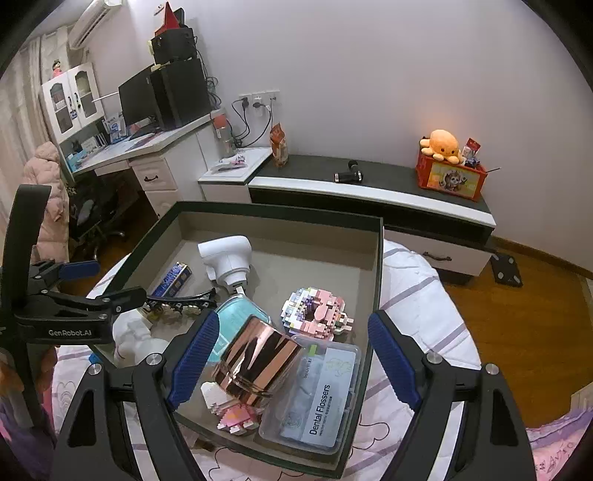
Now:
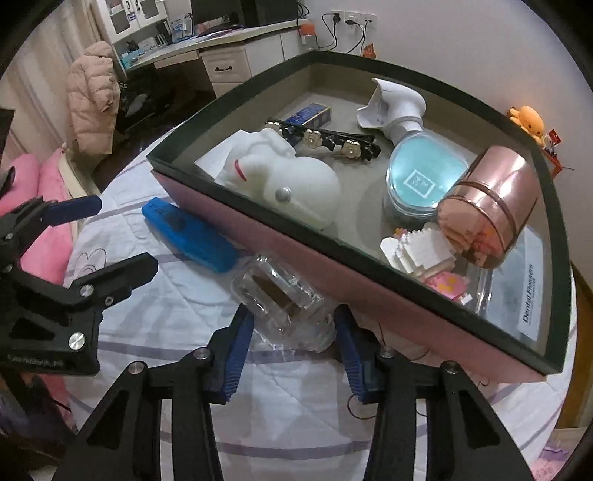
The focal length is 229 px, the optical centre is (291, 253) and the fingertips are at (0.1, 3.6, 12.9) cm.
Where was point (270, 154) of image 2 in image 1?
[133, 340]
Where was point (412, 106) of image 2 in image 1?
[234, 257]
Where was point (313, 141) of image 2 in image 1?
[169, 309]
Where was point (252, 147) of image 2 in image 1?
[123, 337]
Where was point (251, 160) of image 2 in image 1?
[123, 346]
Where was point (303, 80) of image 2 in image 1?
[176, 231]
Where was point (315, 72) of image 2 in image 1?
[183, 221]
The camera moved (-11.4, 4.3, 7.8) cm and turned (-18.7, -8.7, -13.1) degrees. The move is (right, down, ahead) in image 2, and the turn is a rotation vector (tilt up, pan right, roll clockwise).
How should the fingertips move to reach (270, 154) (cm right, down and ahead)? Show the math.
Match in image 1: (133, 340)
Lens distortion: too large to triangulate
Depth ≈ 11.4 cm
Right of the camera ≈ -1.1 cm
Down from the camera ≈ -5.3 cm
Offset = (right, down, depth) − fingertips = (-1.1, -5.3, 11.4) − (0.1, 3.6, 12.9) = (-1.2, -8.9, -1.5) cm
If I closed now, would that point be between the fingertips? no
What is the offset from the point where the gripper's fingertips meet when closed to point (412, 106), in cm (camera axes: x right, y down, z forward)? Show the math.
Match in image 1: (234, 257)
Lens distortion: too large to triangulate
Depth ≈ 13.8 cm
Right of the camera ≈ 9.8 cm
Down from the camera ≈ -12.0 cm
Offset = (right, down, depth) − fingertips = (9.8, -12.0, 13.8) − (0.1, 3.6, 12.9) = (9.7, -15.6, 0.9) cm
If I closed now, would that point be between the fingertips? no
